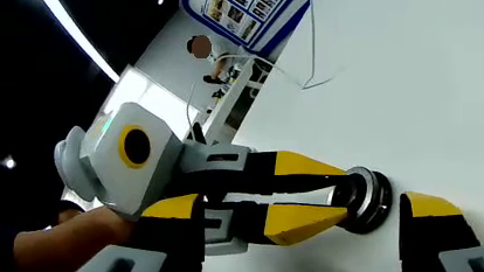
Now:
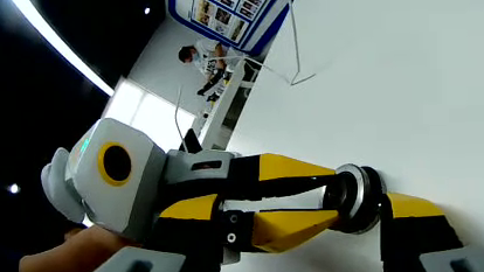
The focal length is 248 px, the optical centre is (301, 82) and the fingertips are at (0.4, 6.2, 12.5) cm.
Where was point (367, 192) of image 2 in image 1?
[375, 194]
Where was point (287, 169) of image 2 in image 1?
[302, 167]
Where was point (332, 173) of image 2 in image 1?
[343, 173]
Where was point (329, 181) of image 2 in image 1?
[339, 181]
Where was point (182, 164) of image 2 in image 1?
[199, 154]
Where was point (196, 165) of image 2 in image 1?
[213, 156]
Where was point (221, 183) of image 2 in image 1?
[235, 176]
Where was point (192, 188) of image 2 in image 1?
[204, 179]
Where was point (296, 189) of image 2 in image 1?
[306, 187]
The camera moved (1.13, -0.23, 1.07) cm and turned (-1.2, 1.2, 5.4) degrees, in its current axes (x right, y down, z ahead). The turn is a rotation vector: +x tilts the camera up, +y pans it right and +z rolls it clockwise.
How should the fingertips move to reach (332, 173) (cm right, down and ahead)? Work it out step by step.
In image 1: (343, 173)
Lens distortion: too large to triangulate
Depth by eye ≈ 14.0 cm
Right of the camera ≈ 1.8 cm
Down from the camera ≈ 5.4 cm
Offset = (right, down, depth) − fingertips = (1.8, 5.4, 14.0) − (0.4, 6.2, 12.5) = (1.4, -0.8, 1.5) cm
Between the fingers? maybe
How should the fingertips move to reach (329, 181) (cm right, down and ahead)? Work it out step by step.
In image 1: (339, 181)
Lens distortion: too large to triangulate
Depth by eye ≈ 13.9 cm
Right of the camera ≈ 1.6 cm
Down from the camera ≈ 5.9 cm
Offset = (right, down, depth) − fingertips = (1.6, 5.9, 13.9) − (0.4, 6.2, 12.5) = (1.2, -0.3, 1.4) cm
Between the fingers? maybe
